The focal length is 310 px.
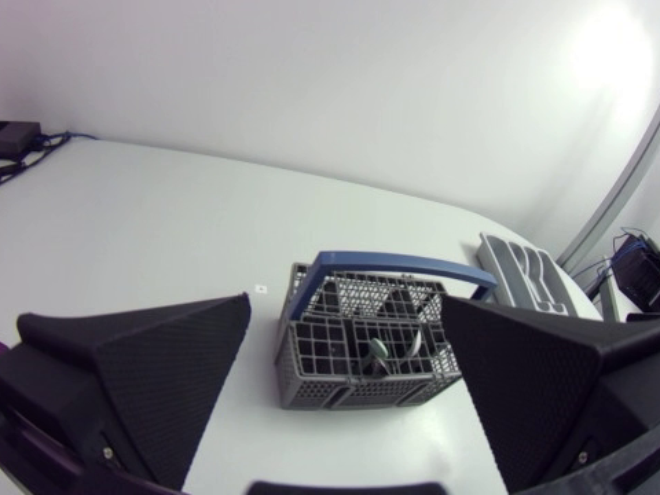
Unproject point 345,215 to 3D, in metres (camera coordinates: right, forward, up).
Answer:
(0.035, 0.691, 0.072)

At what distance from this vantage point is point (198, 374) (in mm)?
78

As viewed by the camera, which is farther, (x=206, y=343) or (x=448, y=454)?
(x=448, y=454)

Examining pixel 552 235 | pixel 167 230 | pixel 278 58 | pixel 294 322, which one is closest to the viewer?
pixel 294 322

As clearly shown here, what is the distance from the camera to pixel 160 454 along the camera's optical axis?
0.057m

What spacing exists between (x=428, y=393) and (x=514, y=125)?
76.0 cm

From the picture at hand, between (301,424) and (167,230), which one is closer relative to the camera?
(301,424)

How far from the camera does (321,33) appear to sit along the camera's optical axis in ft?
1.762

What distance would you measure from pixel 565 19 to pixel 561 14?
0.023 metres

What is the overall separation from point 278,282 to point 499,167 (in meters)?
0.750

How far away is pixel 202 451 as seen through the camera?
0.279 metres

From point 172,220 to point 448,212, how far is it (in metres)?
0.728

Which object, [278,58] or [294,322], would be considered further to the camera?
[278,58]

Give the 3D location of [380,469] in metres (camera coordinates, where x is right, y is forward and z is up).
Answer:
(0.058, 0.318, -0.283)

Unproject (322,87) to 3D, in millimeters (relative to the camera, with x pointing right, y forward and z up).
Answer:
(-20, 628, 354)

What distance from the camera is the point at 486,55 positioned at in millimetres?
580

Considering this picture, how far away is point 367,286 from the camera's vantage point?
38.9 cm

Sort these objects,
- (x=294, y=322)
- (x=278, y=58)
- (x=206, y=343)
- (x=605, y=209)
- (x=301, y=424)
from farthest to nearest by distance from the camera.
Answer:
(x=605, y=209)
(x=278, y=58)
(x=301, y=424)
(x=294, y=322)
(x=206, y=343)

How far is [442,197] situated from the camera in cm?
89.5

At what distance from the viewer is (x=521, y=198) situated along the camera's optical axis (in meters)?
0.936

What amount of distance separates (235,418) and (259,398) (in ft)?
0.138

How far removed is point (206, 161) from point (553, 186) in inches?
44.38

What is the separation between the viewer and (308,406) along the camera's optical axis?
34.1 centimetres
